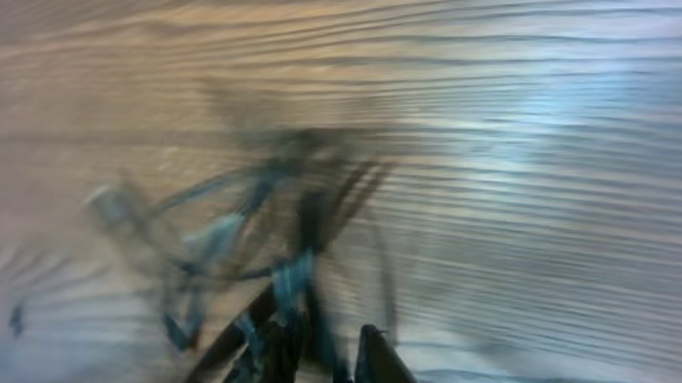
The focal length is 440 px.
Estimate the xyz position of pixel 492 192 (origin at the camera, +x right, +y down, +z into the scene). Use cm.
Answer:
(6.3, 0.0, 18.5)

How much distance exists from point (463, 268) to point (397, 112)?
0.246 ft

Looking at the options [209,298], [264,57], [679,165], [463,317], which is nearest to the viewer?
[679,165]

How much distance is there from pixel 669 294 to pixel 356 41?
16.1cm

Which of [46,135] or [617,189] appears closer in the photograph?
[617,189]

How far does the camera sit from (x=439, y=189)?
7.68 inches

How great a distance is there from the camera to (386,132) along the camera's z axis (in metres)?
0.203

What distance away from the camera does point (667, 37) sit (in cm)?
15.5

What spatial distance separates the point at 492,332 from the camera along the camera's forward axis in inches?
7.47

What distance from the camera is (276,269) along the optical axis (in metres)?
0.237

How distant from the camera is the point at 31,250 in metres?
0.341

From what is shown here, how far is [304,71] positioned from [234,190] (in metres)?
0.077

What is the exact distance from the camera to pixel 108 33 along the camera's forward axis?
28.3 cm

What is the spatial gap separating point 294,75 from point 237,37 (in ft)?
0.142

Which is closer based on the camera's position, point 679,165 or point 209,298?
point 679,165

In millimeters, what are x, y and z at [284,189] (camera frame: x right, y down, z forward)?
(-30, -1, 231)

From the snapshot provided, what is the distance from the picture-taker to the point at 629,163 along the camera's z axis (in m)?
0.163

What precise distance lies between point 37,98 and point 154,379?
22.4 cm

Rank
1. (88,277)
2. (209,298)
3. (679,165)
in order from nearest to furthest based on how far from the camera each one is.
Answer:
(679,165), (209,298), (88,277)

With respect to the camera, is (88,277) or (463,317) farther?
(88,277)

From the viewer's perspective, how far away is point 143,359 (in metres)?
0.291

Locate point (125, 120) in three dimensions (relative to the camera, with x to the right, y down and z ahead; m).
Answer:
(-0.140, -0.046, 0.281)

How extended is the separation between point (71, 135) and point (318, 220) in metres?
0.207
